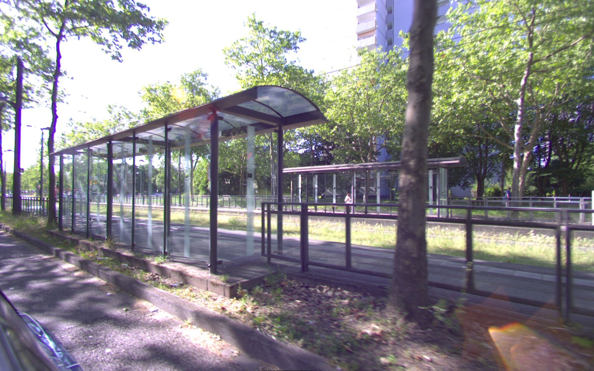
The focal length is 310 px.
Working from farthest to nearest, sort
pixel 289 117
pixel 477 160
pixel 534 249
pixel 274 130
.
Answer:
pixel 477 160 → pixel 534 249 → pixel 274 130 → pixel 289 117

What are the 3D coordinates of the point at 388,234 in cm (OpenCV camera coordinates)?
(298, 151, 957)

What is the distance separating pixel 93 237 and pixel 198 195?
61.4m

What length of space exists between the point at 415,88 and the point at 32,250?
975 cm

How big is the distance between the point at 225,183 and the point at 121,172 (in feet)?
189

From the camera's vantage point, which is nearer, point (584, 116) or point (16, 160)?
point (16, 160)

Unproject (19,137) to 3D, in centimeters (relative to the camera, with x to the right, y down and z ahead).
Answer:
(-1425, -237, 1614)

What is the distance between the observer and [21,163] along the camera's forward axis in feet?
53.3

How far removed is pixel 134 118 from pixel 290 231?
106 feet

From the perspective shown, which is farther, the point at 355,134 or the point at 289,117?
the point at 355,134

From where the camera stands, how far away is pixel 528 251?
6759 mm

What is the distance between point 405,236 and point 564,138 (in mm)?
28446

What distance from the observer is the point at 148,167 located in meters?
5.79

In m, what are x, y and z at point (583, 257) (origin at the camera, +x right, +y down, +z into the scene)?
(5.80, 1.41, 6.15)

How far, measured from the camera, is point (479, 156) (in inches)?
1543

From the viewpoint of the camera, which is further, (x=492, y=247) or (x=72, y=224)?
(x=72, y=224)

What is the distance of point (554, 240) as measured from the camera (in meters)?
8.73

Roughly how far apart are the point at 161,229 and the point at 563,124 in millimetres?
33008

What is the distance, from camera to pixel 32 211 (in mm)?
16544

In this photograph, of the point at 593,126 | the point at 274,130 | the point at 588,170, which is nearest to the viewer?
the point at 274,130

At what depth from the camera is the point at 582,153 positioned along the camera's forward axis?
27.4 m

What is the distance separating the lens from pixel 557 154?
27.9 metres

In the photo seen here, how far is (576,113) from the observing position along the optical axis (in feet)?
85.2
